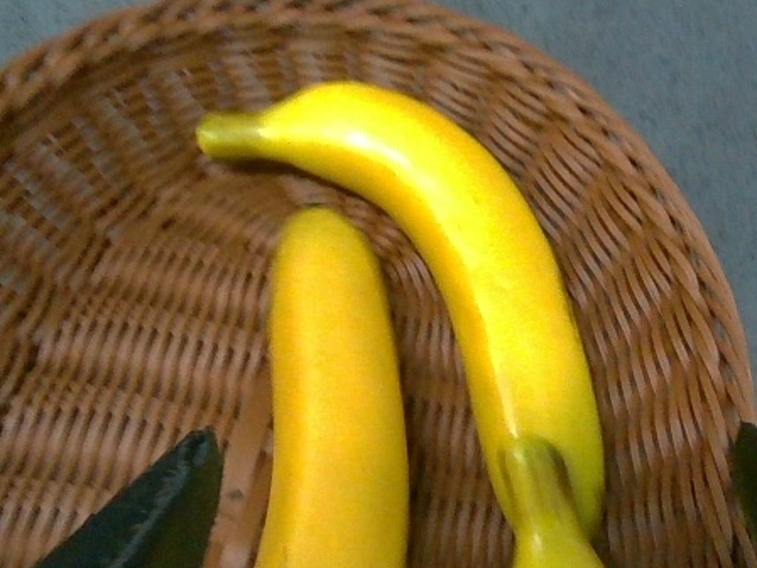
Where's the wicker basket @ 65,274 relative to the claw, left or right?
left
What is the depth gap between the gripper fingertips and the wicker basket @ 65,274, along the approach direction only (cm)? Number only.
12.6
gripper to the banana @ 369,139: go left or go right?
left
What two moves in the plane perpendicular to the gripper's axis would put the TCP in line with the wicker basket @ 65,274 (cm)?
left: 12.4, down: 4.0
